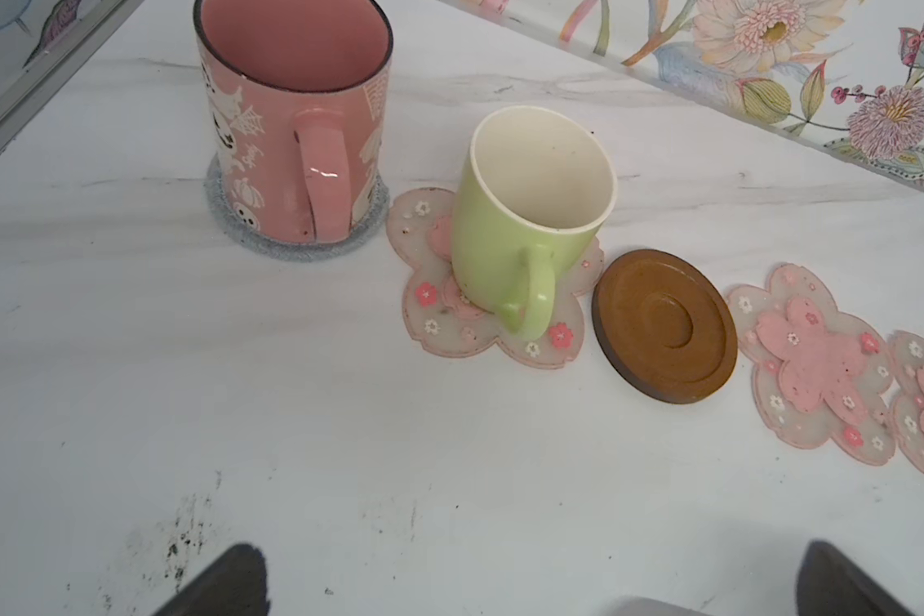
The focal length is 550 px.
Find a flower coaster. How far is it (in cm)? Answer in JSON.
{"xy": [820, 364], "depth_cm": 42.5}
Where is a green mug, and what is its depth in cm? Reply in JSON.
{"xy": [537, 187], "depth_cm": 33.6}
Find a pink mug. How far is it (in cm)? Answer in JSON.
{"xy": [292, 30], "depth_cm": 29.5}
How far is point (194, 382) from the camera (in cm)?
28.2
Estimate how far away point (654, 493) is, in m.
0.330
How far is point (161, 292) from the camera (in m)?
0.299
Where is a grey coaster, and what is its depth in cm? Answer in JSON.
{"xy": [292, 252], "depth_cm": 33.3}
